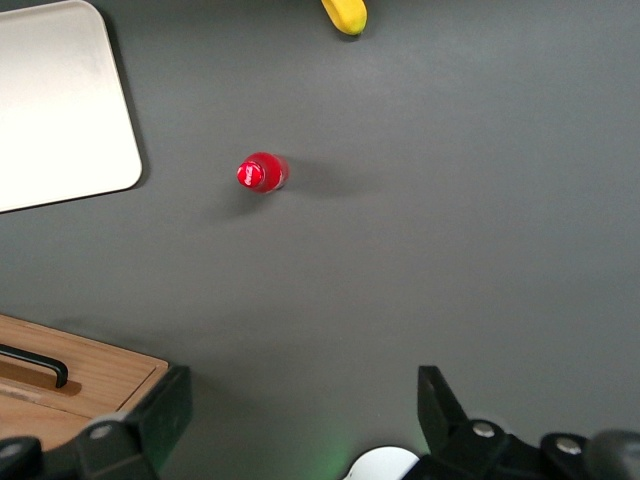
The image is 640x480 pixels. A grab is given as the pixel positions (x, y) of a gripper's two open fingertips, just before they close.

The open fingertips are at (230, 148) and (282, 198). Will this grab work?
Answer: Yes

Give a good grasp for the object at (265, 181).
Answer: [[260, 150], [262, 198]]

